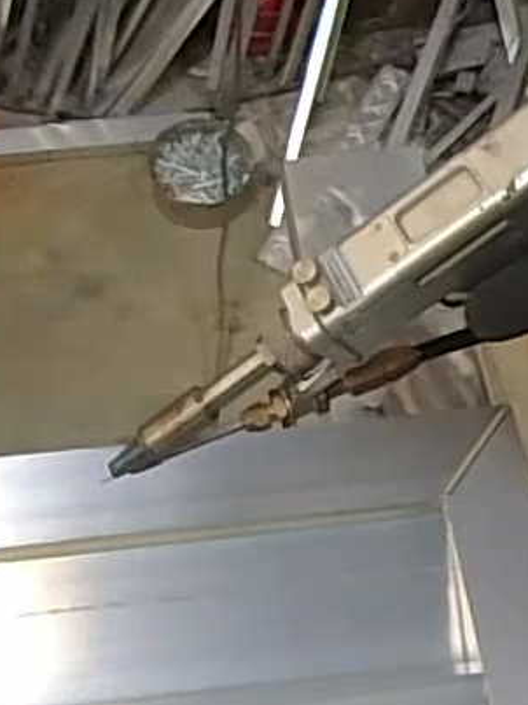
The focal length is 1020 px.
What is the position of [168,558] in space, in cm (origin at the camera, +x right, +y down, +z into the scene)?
(-5.1, 10.8, 55.0)

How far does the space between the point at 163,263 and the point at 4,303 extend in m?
0.25

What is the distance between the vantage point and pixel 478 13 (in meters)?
1.70

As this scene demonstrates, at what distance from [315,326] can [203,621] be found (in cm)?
21.5

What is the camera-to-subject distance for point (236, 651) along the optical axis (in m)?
0.55

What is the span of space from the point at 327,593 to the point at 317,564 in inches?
0.64

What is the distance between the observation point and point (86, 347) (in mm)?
1511

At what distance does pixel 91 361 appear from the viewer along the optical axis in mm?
1500

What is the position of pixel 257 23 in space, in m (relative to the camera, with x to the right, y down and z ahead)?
(-0.010, -0.558, 1.696)

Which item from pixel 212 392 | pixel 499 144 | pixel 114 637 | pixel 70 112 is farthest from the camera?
pixel 70 112

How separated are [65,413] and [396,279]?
1.13 meters

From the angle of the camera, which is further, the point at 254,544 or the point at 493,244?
the point at 254,544

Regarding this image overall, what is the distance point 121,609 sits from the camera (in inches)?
21.41

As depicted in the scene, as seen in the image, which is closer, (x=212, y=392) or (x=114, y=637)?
(x=212, y=392)

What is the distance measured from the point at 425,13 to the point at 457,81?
0.480 ft

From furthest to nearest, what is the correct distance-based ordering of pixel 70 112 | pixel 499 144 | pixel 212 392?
pixel 70 112 > pixel 212 392 > pixel 499 144

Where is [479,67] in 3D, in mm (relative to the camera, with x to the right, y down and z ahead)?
(364, -482, 1711)

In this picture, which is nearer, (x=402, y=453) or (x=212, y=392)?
(x=212, y=392)

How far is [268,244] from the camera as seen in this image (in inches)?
62.93

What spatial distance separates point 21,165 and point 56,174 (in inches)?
2.49

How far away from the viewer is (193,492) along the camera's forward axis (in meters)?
0.56

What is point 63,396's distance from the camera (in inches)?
58.07

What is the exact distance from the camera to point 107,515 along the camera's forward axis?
1.815 feet
